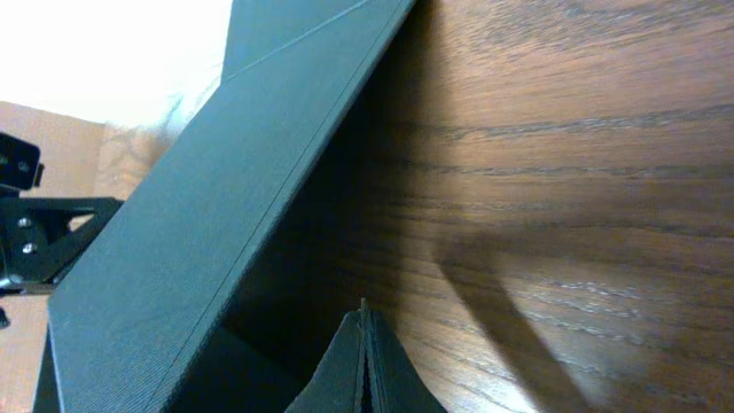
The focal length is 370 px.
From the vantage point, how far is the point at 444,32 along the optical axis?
5.05 inches

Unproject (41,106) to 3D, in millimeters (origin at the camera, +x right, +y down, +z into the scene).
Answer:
(-627, -193, 718)

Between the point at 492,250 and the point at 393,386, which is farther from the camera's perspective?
the point at 492,250

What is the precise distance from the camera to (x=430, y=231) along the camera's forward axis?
0.122 metres

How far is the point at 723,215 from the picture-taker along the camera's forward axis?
71mm

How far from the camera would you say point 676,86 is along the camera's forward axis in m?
0.078

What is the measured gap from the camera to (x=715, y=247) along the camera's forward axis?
0.071 m

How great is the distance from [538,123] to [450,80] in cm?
3.6

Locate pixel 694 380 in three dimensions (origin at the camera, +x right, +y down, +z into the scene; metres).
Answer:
(0.064, 0.034, 0.071)

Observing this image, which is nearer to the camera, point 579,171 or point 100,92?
point 579,171

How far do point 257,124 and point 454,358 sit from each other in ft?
0.368

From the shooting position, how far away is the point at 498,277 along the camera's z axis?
103 millimetres

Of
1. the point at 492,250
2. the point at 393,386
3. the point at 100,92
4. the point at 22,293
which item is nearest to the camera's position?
the point at 393,386

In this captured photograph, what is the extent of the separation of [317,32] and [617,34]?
0.131 meters

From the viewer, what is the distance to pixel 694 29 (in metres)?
0.077

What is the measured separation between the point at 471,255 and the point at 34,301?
912mm

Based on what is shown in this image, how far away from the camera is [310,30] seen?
0.621 ft
